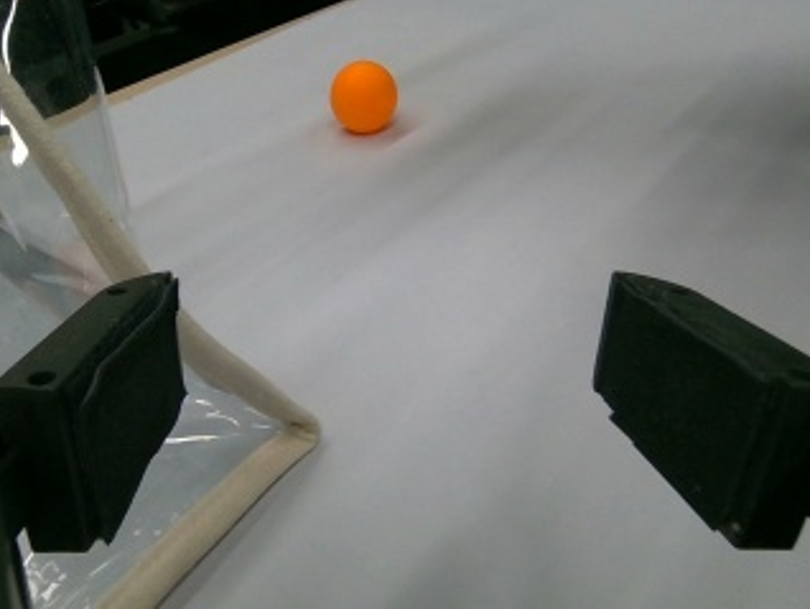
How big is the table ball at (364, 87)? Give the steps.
Physical size ≈ 4.1 cm
Edges: (364, 59), (364, 133)
Size in the image = 133 - 59 = 74 px
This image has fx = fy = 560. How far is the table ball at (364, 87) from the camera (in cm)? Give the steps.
Depth = focal length × physical size / size in the image = 560 × 4.1 / 74 = 31.0 cm
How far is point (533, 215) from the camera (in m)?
0.254
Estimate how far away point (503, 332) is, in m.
0.200
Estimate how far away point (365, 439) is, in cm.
17.2
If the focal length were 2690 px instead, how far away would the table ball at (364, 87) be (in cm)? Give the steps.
Depth = focal length × physical size / size in the image = 2690 × 4.1 / 74 = 149.0 cm
